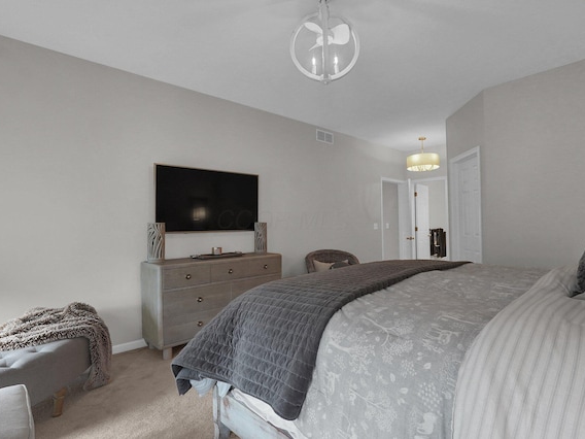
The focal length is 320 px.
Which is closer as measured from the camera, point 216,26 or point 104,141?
point 216,26

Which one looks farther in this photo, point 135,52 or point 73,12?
point 135,52

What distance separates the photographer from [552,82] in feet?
10.3

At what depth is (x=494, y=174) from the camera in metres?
3.51

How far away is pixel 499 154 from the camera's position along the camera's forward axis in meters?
3.47

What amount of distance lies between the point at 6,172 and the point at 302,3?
97.7 inches

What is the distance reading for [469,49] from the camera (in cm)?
270

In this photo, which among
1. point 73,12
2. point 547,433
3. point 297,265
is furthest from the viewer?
point 297,265

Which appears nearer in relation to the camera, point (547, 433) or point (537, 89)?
point (547, 433)

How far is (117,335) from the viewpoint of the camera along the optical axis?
2844 mm

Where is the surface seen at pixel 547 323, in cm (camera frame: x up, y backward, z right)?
(-29, -92, 72)

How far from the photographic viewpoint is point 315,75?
87.3 inches

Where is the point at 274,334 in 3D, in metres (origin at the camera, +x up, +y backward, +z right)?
(-0.46, -1.28, -0.07)

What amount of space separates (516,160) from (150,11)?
11.7ft

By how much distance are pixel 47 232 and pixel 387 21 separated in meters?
3.05

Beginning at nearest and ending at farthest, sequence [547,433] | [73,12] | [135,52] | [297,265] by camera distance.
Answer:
[547,433] < [73,12] < [135,52] < [297,265]

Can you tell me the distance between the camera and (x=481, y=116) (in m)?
3.58

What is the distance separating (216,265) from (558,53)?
356 cm

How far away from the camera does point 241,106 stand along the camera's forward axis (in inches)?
149

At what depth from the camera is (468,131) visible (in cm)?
390

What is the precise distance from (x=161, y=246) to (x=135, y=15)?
185 cm

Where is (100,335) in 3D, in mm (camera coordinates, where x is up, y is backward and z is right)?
(-794, -2144, -1317)

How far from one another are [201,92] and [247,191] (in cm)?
118
